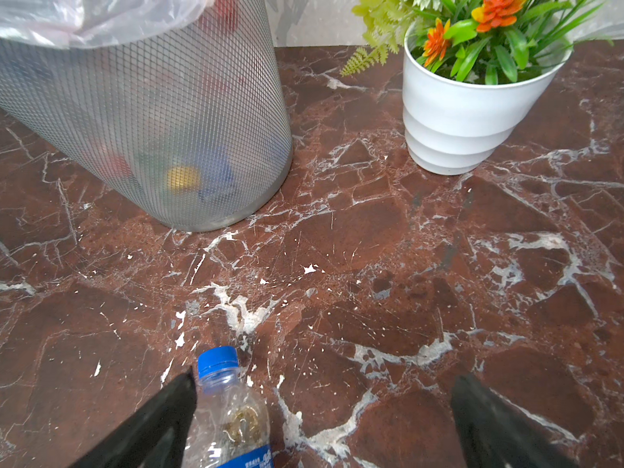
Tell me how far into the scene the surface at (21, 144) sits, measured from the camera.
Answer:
18.6in
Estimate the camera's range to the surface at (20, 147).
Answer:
18.4in
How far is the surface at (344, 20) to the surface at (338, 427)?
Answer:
21.6in
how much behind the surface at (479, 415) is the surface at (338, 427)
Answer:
5.2in
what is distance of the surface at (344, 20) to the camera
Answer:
17.9in
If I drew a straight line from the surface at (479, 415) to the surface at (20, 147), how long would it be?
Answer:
27.5in
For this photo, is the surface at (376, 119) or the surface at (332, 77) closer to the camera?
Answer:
The surface at (376, 119)
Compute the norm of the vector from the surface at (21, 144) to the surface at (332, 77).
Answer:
21.4in
